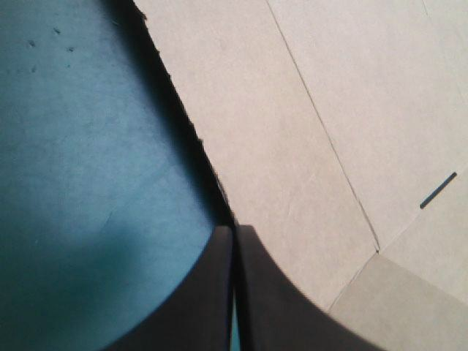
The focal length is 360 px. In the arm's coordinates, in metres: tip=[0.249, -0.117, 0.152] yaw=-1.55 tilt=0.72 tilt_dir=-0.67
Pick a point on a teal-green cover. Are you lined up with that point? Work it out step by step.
Teal-green cover: at (80, 161)
Where the gripper would land, going straight down: (157, 242)
Gap right in the image ≈ -0.038 m
Gap up in the image ≈ 0.042 m
Image right, in the arm's axes = (cos(yaw), sin(yaw)) = (cos(-1.55), sin(-1.55)) = (0.021, -1.000)
Image up, in the arm's axes = (-sin(yaw), cos(yaw)) = (1.000, 0.021)
Move = gap right * image right + gap up * image up = -0.038 * (0.021, -1.000) + 0.042 * (1.000, 0.021) = (0.041, 0.039) m
Goal = tip + move = (0.249, -0.117) + (0.041, 0.039) = (0.290, -0.078) m
Length of the move = sqrt(0.041^2 + 0.039^2) = 0.057 m
Lined up (within 0.02 m)? 0.057 >= 0.02, so no
